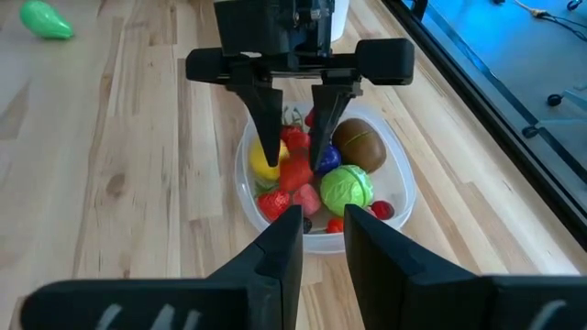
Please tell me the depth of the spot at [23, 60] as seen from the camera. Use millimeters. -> 426 millimeters
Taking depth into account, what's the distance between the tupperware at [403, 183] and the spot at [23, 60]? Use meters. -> 0.552 meters
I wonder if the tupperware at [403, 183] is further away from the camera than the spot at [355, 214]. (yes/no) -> Yes
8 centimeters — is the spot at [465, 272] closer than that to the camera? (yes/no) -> Yes
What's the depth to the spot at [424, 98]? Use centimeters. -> 44.6 centimeters
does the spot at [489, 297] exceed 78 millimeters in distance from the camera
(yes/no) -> No
